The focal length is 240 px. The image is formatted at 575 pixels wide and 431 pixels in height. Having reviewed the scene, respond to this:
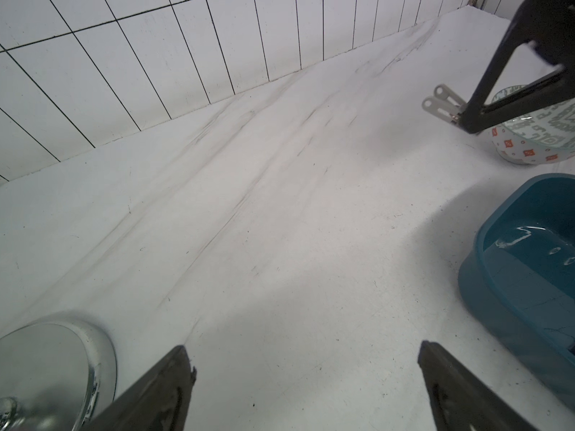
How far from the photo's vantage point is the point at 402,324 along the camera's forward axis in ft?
0.730

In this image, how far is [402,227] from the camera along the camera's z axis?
273 millimetres

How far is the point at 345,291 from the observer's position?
0.243 meters

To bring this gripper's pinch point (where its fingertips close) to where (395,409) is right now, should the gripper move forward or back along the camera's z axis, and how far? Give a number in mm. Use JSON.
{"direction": "forward", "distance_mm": 96}

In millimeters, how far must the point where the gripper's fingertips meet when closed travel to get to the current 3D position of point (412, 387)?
166

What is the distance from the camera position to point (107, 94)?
39.5 cm

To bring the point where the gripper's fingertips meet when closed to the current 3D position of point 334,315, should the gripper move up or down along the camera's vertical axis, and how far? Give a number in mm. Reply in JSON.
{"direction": "down", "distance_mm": 41}

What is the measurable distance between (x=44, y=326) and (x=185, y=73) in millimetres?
379

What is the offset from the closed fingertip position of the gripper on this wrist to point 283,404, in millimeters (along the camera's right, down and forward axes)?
(-8, 97, 107)

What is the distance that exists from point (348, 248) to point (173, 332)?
19.5cm

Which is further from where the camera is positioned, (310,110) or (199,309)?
(310,110)

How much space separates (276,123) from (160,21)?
216mm

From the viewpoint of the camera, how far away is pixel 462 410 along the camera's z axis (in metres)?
0.067

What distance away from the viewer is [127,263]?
28.8 cm

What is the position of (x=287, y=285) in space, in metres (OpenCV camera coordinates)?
(0.001, 0.068, 0.253)

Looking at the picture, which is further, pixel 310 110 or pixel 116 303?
pixel 310 110

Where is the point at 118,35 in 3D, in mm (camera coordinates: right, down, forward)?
(-239, -241, 358)

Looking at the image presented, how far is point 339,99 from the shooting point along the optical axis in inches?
16.18

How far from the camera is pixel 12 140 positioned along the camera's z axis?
379 mm

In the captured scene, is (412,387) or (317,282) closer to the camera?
(412,387)

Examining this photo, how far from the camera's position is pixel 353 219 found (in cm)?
28.5

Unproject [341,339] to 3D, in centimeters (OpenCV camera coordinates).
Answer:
(5.1, 10.8, 22.2)

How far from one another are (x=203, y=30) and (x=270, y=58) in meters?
0.125

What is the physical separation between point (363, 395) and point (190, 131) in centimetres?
40.6

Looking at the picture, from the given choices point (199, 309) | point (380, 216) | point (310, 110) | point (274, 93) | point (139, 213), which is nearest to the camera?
point (199, 309)

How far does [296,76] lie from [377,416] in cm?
48.7

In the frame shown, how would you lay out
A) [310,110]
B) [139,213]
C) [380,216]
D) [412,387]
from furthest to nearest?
[310,110] → [139,213] → [380,216] → [412,387]
